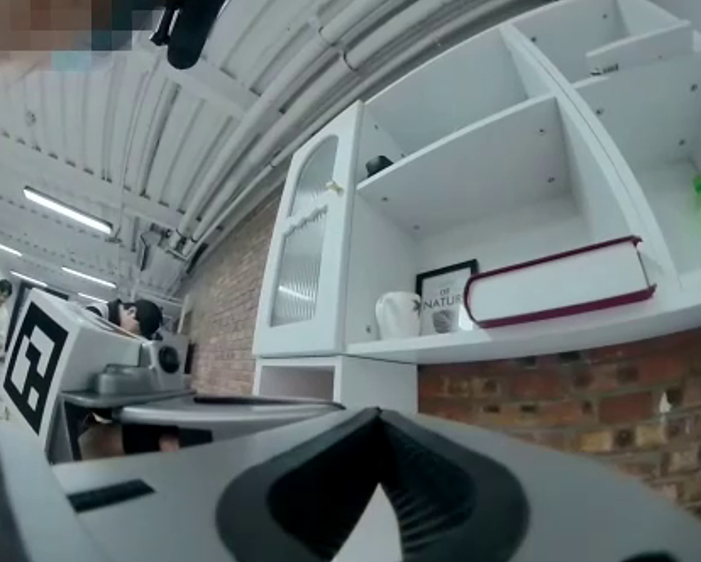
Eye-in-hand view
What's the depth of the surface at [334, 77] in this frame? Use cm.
103.8 cm.
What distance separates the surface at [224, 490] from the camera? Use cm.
5.0 cm.
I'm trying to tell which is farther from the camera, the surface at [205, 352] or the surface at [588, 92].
The surface at [205, 352].
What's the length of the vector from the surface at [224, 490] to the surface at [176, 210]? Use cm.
341.0 cm.
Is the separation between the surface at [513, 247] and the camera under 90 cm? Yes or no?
Yes.
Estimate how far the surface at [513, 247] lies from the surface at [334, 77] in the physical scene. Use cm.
114.7 cm.
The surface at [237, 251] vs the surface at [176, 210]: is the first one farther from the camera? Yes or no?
No.
